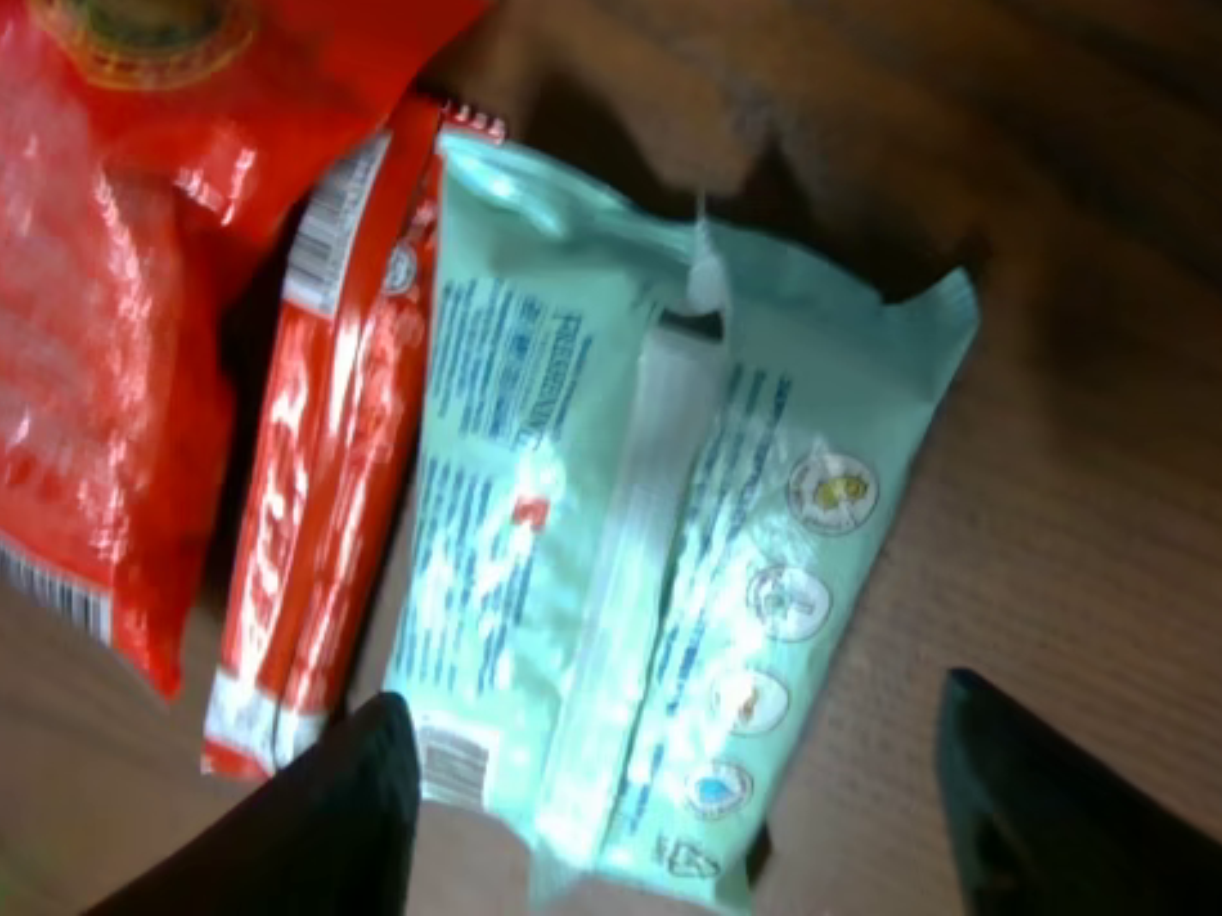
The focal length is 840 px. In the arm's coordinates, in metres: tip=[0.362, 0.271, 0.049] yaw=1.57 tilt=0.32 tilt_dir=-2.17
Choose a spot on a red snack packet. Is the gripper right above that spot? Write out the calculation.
Red snack packet: pixel (351, 338)
Where the gripper would land: (715, 625)
Error right in the image: about -0.069 m
Error up in the image: about 0.040 m
Image right, in the arm's axes = (cos(yaw), sin(yaw)) = (cos(1.57), sin(1.57)) = (0.001, 1.000)
Image up, in the arm's axes = (-sin(yaw), cos(yaw)) = (-1.000, 0.001)
Move = error right * image right + error up * image up = -0.069 * (0.001, 1.000) + 0.040 * (-1.000, 0.001) = (-0.040, -0.069) m
New position = tip + move = (0.362, 0.271) + (-0.040, -0.069) = (0.322, 0.202) m
Distance to move = sqrt((-0.040)^2 + (-0.069)^2) = 0.080 m
Lined up (within 0.02 m)? 0.080 >= 0.02, so no
